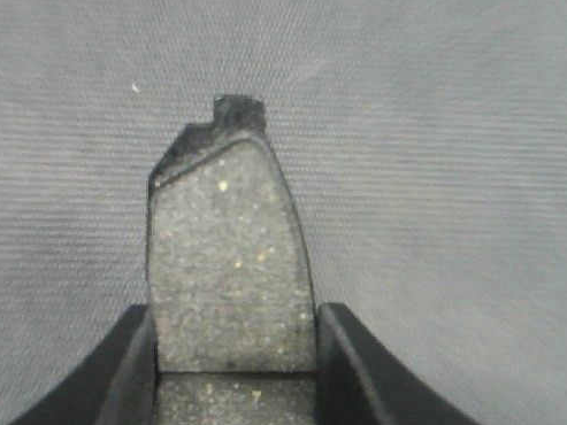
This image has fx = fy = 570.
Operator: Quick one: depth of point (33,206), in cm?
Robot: Roughly 16.6 cm.
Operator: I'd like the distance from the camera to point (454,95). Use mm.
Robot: Roughly 189 mm.
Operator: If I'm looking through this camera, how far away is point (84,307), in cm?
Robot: Roughly 16.5 cm.
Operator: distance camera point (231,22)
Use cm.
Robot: Roughly 17.9 cm.
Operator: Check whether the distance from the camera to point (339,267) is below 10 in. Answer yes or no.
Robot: Yes.
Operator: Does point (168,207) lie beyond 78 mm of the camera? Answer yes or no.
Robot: Yes.
